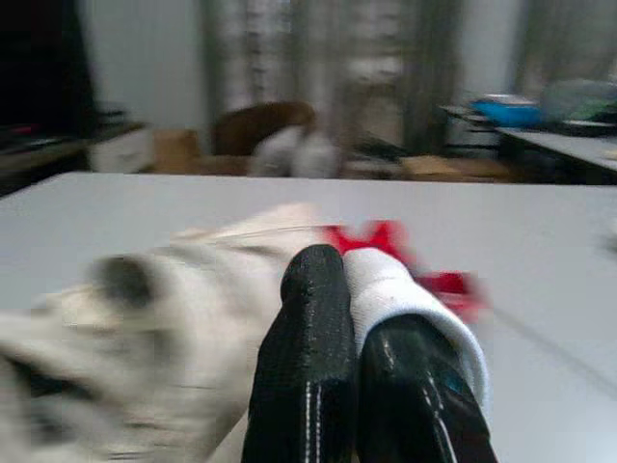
### Range to the spot at (293,268) in centimeters?
It's about 8.7 centimeters away.

### need distance the spot at (426,277) to the spot at (311,312)
Give it in centimeters.
Around 32.2 centimeters, point to point.

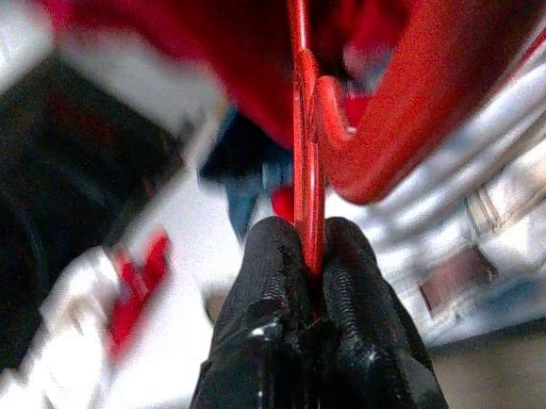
### Range to the spot at (480,326) in centimeters?
It's about 18.2 centimeters away.

### need distance the spot at (407,273) to the spot at (366,306)
Give it in centimeters.
Around 16.1 centimeters, point to point.

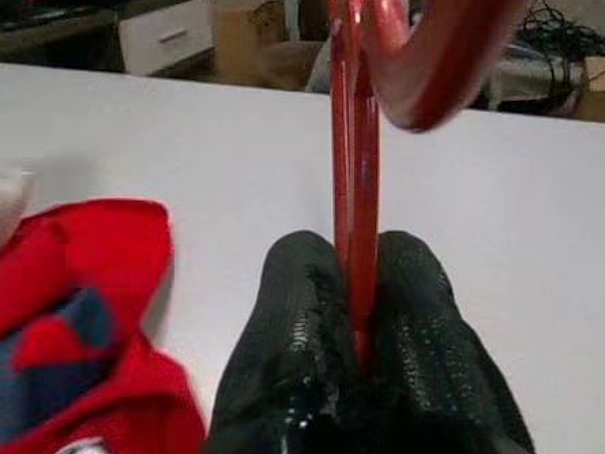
### Range to the spot at (67,391) in centimeters?
It's about 22.0 centimeters away.

### need distance the spot at (0,180) to the spot at (83,408)
Give it in centimeters.
Around 16.4 centimeters, point to point.

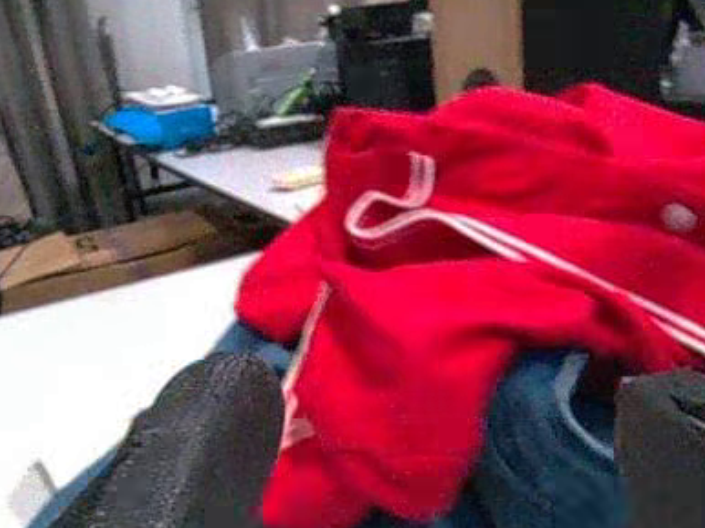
### Range to the spot at (285,298) in centimeters?
It's about 39.5 centimeters away.

### need distance the spot at (167,514) to the spot at (28,421)
Give it in centimeters.
Around 48.7 centimeters, point to point.

